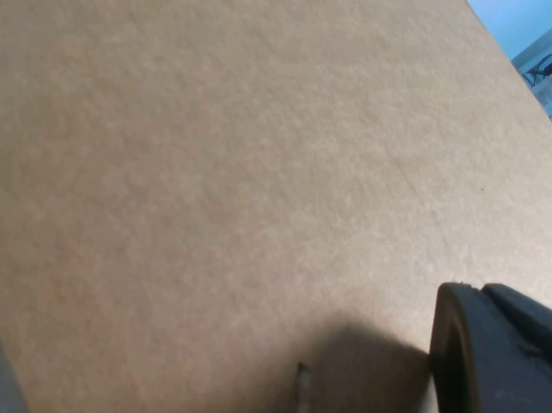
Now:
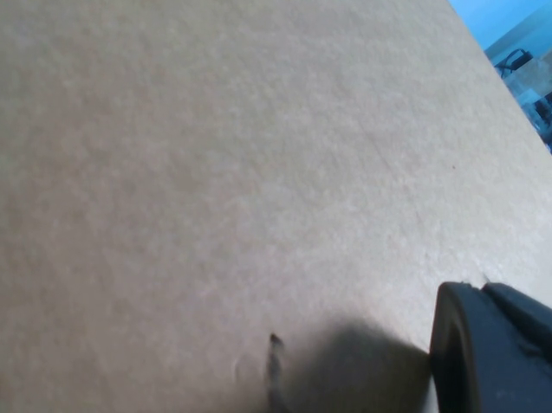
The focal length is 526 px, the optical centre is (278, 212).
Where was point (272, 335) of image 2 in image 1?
[300, 363]
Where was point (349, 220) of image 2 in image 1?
[376, 247]
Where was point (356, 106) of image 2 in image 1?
[383, 132]
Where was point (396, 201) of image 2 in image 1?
[423, 226]
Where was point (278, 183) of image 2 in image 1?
[306, 213]
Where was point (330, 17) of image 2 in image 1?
[358, 44]
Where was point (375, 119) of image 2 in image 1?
[402, 144]
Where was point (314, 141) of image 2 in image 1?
[341, 169]
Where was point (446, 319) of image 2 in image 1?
on the gripper
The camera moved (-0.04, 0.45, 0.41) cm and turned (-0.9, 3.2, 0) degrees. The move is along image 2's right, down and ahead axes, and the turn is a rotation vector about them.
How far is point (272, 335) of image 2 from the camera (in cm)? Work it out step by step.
Same point in image 1: (300, 363)
Lens distortion: small
Corrected for the turn = (300, 363) rotated by (0.9, -3.2, 0) degrees = (271, 354)
Disparity in y = 354 − 335 = 19 px
Pixels from centre = 354 − 212 = 142 px
Depth = (focal length × move down − pixels from centre × move ahead) / disparity = (526 × 0.45 − 142 × 0.41) / 19 = (236.7 − 58.22) / 19 = 178.48 / 19 = 9.4 cm
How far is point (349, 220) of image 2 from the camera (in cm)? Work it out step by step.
Same point in image 1: (376, 247)
Lens distortion: small
Corrected for the turn = (376, 247) rotated by (0.9, -3.2, 0) degrees = (346, 238)
Disparity in y = 238 − 220 = 18 px
Pixels from centre = 238 − 212 = 26 px
Depth = (focal length × move down − pixels from centre × move ahead) / disparity = (526 × 0.45 − 26 × 0.41) / 18 = (236.7 − 10.66) / 18 = 226.04 / 18 = 12.6 cm
